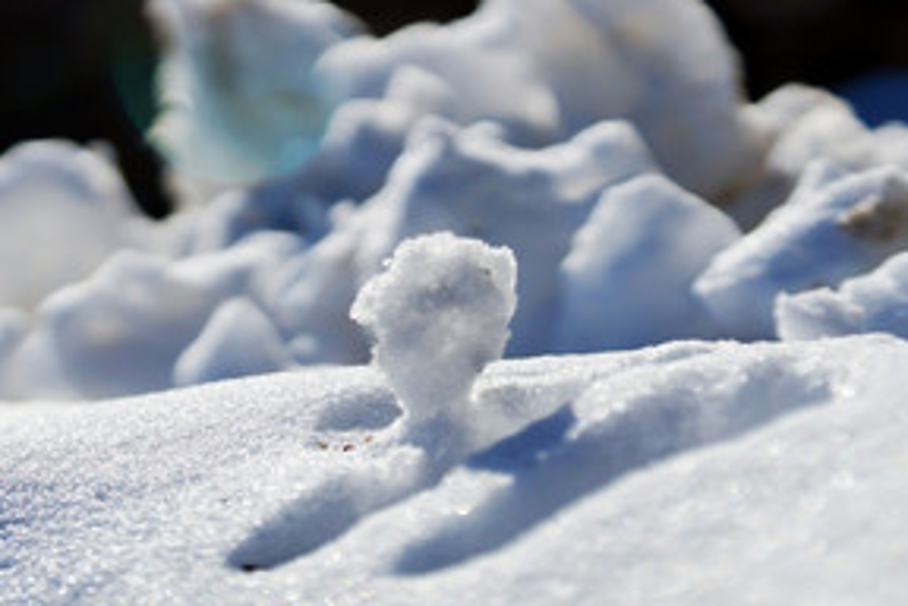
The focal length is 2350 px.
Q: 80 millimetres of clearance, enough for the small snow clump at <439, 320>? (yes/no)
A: yes
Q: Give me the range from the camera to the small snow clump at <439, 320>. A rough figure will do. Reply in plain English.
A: The distance from the camera to the small snow clump at <439, 320> is 515 millimetres.
